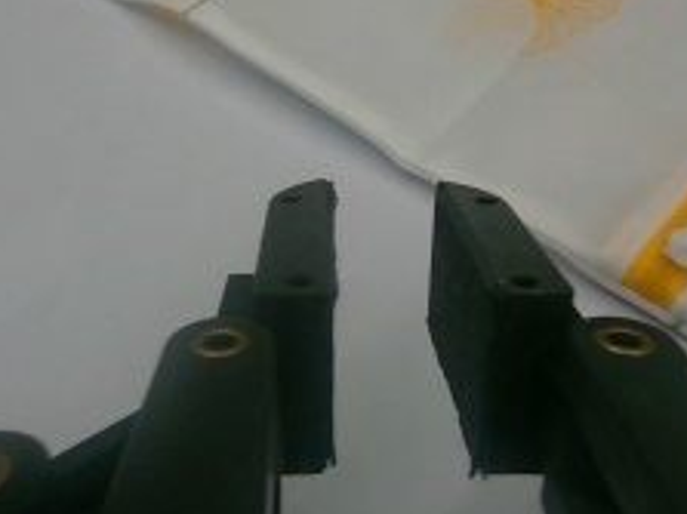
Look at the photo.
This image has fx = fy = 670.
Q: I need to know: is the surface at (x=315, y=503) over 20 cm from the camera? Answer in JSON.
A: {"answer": false}
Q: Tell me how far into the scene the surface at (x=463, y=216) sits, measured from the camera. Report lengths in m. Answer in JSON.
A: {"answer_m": 0.100}
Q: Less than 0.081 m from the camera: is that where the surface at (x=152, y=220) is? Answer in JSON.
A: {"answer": false}
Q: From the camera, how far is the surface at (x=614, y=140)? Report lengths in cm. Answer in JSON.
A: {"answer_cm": 19.8}
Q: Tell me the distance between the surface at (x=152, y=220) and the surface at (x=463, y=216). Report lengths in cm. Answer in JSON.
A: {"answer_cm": 12.2}
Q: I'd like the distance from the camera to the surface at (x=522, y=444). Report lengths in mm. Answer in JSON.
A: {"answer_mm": 88}
